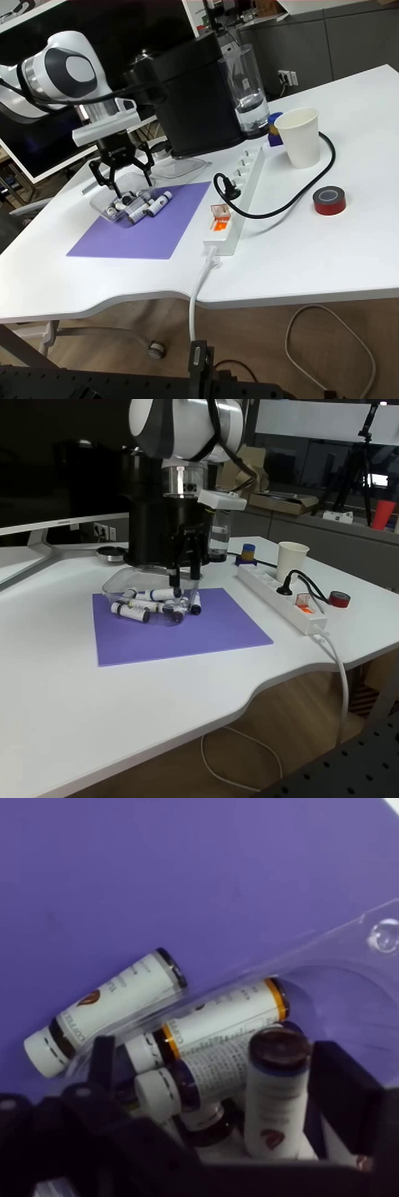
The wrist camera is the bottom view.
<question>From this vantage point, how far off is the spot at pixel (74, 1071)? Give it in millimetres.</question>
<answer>211</answer>
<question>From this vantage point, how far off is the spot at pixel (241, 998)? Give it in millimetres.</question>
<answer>219</answer>
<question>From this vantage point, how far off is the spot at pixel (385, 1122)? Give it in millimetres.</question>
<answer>109</answer>
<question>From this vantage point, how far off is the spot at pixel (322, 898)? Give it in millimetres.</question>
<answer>242</answer>
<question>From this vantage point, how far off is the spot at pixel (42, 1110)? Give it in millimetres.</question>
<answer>115</answer>
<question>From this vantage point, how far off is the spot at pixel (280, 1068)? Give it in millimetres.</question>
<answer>171</answer>
